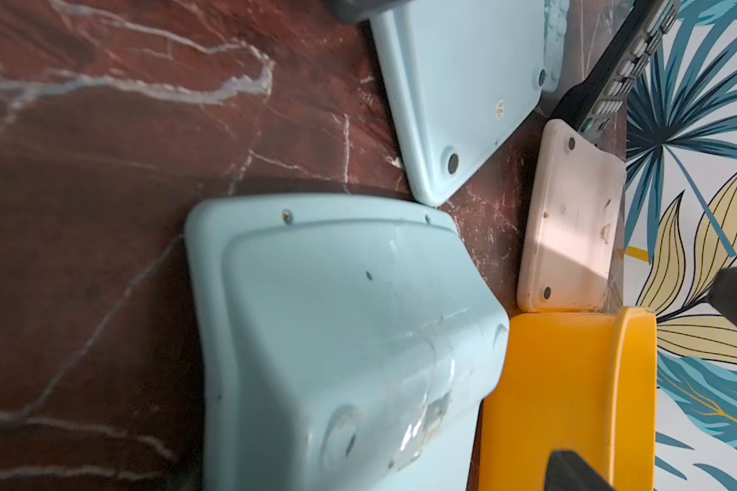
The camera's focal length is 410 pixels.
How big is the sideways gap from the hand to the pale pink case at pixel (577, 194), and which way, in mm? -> right by 139 millimetres
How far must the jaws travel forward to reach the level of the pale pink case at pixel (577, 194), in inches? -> about 8.1 inches
